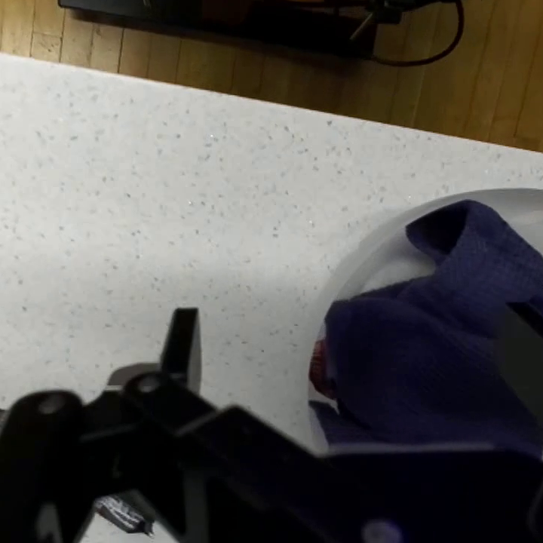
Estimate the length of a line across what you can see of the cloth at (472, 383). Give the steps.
Physical size: about 13.5 cm
Edge pixels: (374, 290), (542, 449)
Apparent size = sqrt((542 - 374)^2 + (449 - 290)^2) = 231 px
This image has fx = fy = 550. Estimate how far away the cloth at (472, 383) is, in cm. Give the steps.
Distance from the camera = focal length * physical size / apparent size = 550 * 13.5 / 231 = 32.1 cm
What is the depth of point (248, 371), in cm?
36.5
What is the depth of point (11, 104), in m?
0.32
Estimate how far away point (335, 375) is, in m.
0.32
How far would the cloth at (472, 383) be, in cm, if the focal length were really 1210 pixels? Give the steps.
Distance from the camera = focal length * physical size / apparent size = 1210 * 13.5 / 231 = 70.7 cm
